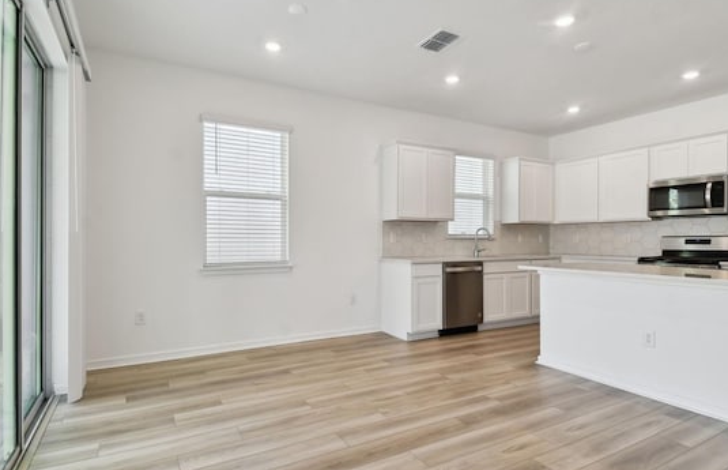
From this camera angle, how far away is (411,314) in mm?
4596

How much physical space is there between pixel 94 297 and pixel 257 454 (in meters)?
2.34

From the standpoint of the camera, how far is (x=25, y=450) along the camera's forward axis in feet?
6.88

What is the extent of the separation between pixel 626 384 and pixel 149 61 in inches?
193

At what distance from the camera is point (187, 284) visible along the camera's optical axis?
3.91m

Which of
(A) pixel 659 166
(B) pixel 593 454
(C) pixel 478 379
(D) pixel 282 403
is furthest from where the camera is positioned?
(A) pixel 659 166

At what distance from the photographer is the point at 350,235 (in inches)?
191

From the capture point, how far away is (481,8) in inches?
117

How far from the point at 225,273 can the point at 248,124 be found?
1.54 m

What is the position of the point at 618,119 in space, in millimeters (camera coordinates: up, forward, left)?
(1586, 5743, -3485)

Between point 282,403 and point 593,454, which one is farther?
point 282,403

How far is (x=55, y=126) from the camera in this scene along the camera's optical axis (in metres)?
2.76

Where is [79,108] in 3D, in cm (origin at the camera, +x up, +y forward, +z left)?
(93, 295, 209)

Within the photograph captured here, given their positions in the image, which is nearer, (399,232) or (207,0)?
(207,0)

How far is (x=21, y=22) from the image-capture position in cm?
210

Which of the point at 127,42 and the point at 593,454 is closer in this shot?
the point at 593,454

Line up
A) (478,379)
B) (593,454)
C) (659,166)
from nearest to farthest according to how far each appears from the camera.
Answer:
(593,454), (478,379), (659,166)

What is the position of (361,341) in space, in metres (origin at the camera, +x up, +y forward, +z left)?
(-1.19, 4.54, 0.04)

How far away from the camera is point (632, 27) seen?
325cm

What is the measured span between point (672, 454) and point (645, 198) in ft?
12.7

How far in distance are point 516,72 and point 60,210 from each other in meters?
4.12

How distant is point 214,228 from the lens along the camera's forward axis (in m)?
4.06

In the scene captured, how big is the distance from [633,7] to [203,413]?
407 centimetres
